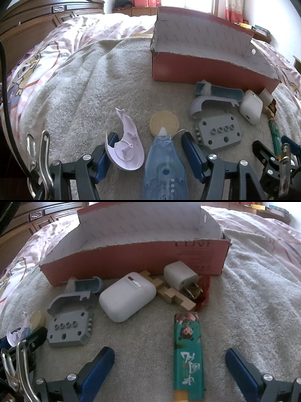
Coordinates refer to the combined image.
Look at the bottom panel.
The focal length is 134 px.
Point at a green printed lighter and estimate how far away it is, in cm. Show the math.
Position in the image: (189, 358)
Endpoints: (173, 359), (203, 359)
Apparent size = 203 - 173 = 30 px
True size ≈ 2.2 cm
Distance from the camera = focal length * true size / apparent size = 134 * 2.2 / 30 = 9.8 cm
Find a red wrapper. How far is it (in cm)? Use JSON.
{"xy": [204, 289], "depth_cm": 12.8}
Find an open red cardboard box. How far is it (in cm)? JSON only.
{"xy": [131, 264], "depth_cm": 14.5}
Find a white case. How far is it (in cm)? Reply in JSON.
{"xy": [126, 299], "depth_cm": 11.7}
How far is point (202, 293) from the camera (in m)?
0.128
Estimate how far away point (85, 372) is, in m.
0.068
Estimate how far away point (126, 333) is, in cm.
11.7
